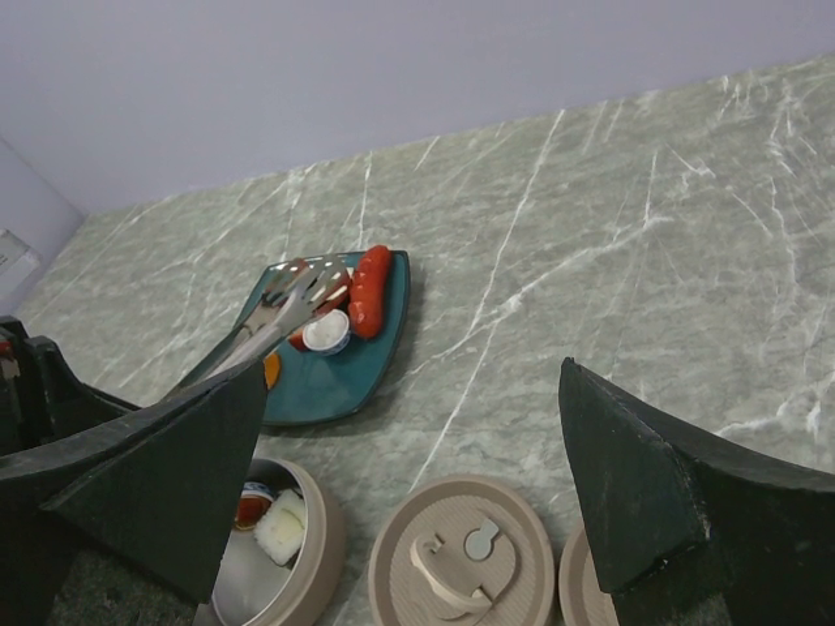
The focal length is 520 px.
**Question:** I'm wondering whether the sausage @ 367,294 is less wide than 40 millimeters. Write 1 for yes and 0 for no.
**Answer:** 1

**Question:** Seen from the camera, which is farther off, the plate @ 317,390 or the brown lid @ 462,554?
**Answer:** the plate

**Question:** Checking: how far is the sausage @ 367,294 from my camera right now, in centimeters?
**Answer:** 44.9 centimeters

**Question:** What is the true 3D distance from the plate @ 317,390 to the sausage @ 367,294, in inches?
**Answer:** 3.6 inches

